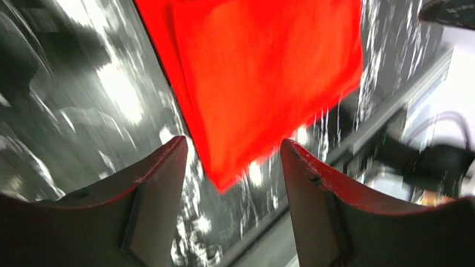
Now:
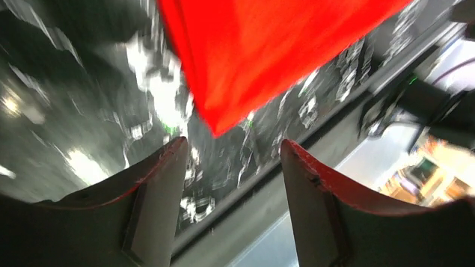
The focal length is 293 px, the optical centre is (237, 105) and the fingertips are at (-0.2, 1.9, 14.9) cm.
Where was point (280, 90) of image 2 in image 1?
[267, 151]
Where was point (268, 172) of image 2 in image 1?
[267, 226]
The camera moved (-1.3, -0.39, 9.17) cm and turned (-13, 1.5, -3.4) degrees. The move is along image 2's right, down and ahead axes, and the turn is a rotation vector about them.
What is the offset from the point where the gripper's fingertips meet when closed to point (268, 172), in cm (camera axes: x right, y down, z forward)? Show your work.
In image 1: (267, 226)
Lens distortion: small
With the camera's turn undone = (267, 226) rotated by (13, -1.5, 3.4) degrees = (253, 155)
Shift in y = 155 − 172 = -17 px
Pixels from centre = 155 − 105 = 50 px
Depth = (focal length × move down − pixels from centre × move ahead) ÷ shift = (293 × (-0.39) − 50 × 9.17) ÷ (-17) = (-114.27 − 458.5) ÷ (-17) = -572.77 ÷ (-17) = 33.7 cm
Right of the camera = (x − centre x) × depth ÷ focal length = (268 − 237) × 33.7 ÷ 293 = 3.6 cm
Down from the camera = (y − centre y) × depth ÷ focal length = (172 − 105) × 33.7 ÷ 293 = 7.7 cm
Offset = (right, down, depth) − fingertips = (3.6, 7.7, 33.7) − (-0.2, 1.9, 14.9) = (3.8, 5.8, 18.8) cm
If I closed now, would that point be between the fingertips? no
